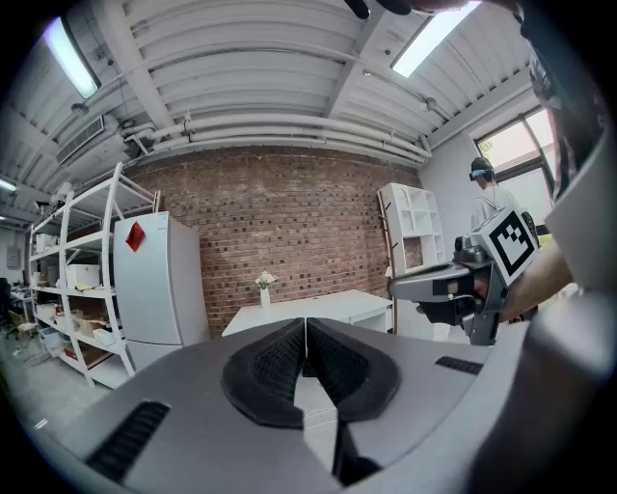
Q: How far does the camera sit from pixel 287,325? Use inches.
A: Close to 3.9 in.
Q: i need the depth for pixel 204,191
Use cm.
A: Close to 134.4 cm.
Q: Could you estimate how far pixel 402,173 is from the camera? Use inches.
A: 85.9 in or so.
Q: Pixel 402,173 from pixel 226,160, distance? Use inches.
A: 109.8 in
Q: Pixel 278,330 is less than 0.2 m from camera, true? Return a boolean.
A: True
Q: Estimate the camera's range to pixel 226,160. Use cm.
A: The depth is 143.5 cm.
